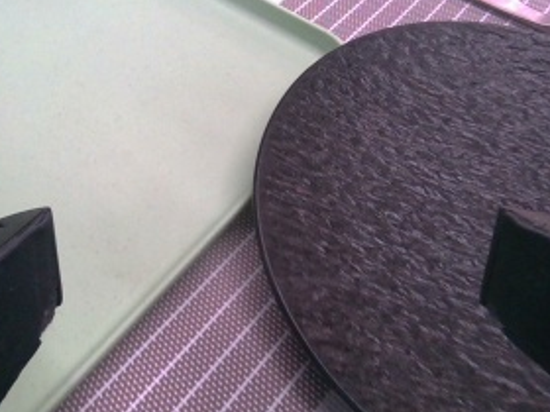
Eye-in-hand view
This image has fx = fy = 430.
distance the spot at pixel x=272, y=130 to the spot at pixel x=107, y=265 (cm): 9.3
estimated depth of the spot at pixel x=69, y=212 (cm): 18.9
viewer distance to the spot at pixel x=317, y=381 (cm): 16.5
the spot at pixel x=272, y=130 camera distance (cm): 18.6
